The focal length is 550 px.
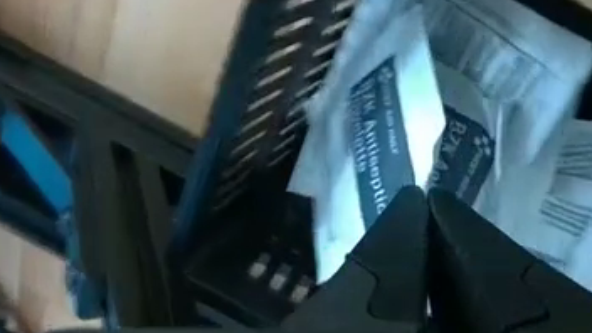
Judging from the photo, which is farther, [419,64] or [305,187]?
[305,187]

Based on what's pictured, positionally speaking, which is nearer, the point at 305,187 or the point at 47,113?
the point at 305,187

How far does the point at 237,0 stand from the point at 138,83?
2.09 inches

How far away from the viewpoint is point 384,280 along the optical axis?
0.068m

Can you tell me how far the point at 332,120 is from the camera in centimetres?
15.6

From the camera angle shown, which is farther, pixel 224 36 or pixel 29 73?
pixel 29 73

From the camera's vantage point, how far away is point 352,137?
144mm

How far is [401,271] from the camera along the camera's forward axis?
0.070 metres

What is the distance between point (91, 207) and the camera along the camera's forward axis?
0.557 feet

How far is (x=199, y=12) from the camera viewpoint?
171 millimetres

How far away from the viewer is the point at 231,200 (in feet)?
0.500

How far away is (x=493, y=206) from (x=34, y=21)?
0.166 meters

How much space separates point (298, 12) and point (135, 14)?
8.8cm

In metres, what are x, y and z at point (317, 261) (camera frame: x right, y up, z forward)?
(0.006, -0.027, 0.157)

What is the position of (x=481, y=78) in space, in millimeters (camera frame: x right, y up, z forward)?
(47, 22, 133)

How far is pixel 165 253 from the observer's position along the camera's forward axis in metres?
0.155

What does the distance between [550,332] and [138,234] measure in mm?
131
